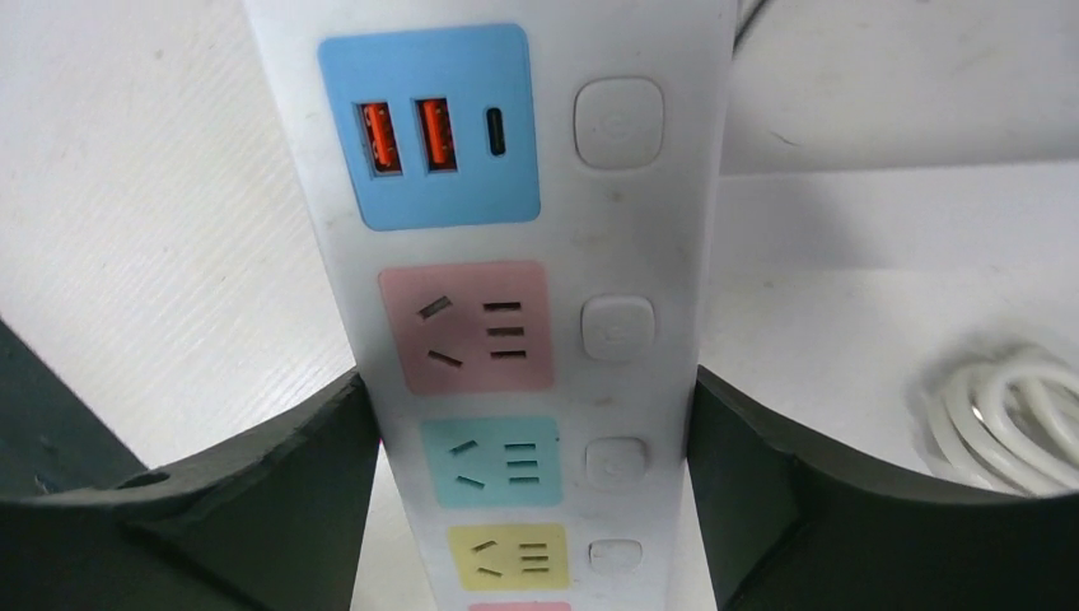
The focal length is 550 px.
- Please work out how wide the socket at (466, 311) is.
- The breadth of the socket at (466, 311) is about 0.033 meters.
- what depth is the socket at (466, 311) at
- From the viewpoint of this photo, the socket at (466, 311) is 0.113 meters away.
